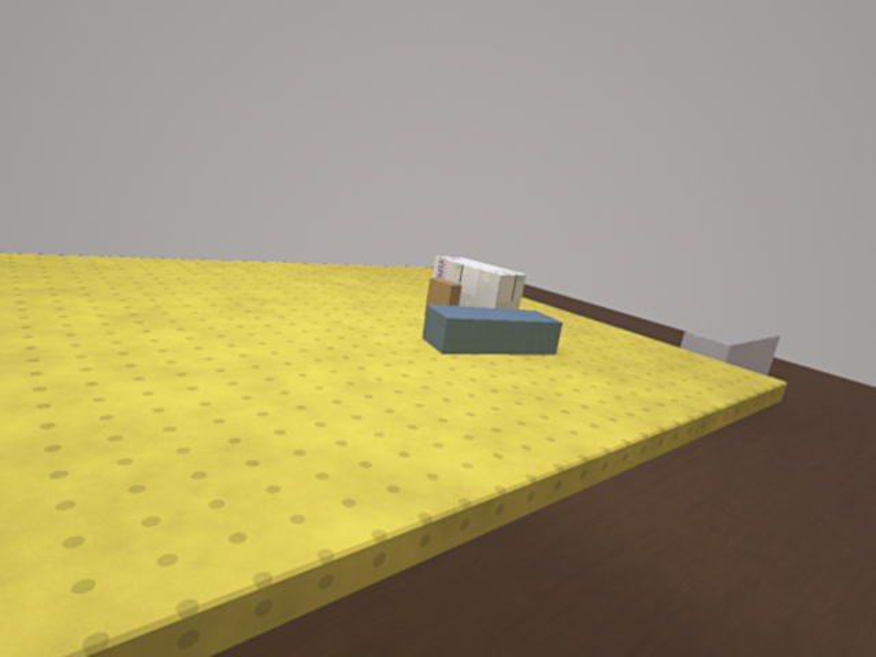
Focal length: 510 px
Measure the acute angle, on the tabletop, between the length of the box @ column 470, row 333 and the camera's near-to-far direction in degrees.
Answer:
63
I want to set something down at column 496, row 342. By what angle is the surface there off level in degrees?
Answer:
90
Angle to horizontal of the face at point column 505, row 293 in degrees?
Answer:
90
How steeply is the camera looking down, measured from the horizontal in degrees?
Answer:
14
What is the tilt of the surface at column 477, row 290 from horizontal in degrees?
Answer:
90
